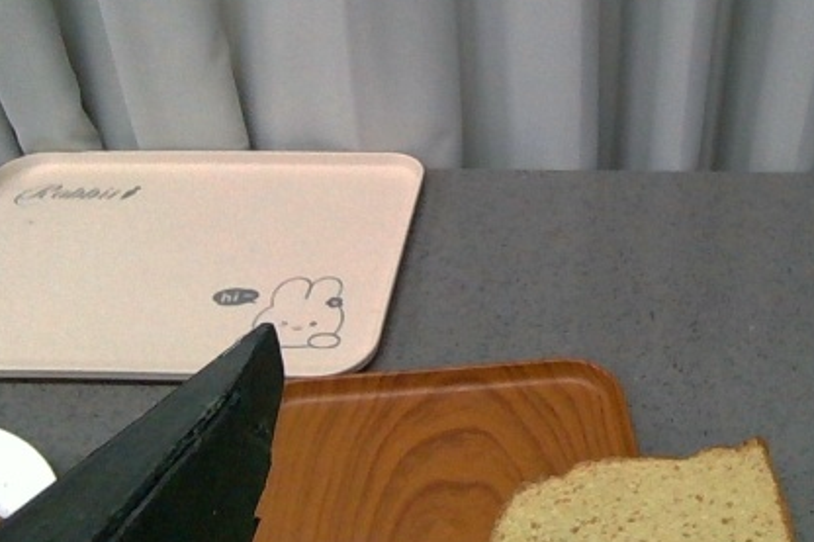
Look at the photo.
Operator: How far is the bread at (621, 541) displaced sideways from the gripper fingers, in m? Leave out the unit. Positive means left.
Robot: -0.036
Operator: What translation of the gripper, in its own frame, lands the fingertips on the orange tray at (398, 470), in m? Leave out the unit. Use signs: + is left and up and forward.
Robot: 0.077, -0.285, 0.208
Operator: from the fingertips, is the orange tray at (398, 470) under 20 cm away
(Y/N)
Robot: N
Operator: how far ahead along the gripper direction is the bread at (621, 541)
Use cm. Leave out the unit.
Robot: 14.6
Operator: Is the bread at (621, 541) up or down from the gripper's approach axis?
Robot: down
